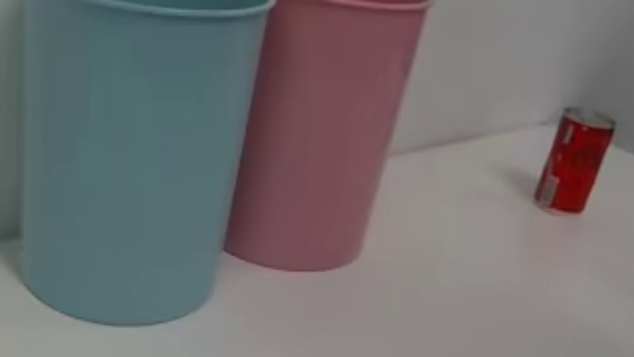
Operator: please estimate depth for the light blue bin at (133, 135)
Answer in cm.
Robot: 47.0 centimetres
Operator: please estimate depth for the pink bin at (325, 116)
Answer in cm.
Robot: 57.7 centimetres
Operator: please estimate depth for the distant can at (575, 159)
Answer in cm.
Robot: 79.2 centimetres
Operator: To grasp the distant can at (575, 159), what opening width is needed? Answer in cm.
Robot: 5.3 centimetres
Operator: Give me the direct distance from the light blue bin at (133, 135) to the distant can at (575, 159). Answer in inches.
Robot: 20.8 inches
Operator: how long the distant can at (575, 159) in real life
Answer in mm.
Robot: 110 millimetres
